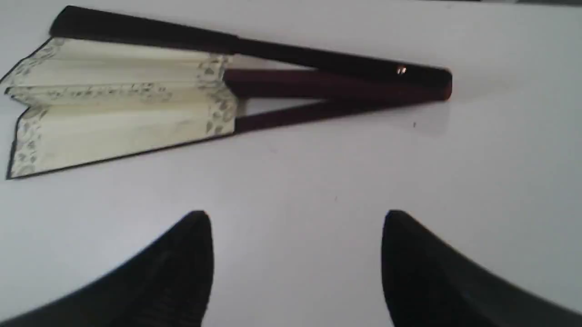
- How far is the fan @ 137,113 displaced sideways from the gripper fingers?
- Left 115 millimeters.
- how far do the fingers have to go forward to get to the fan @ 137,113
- 190 millimeters.
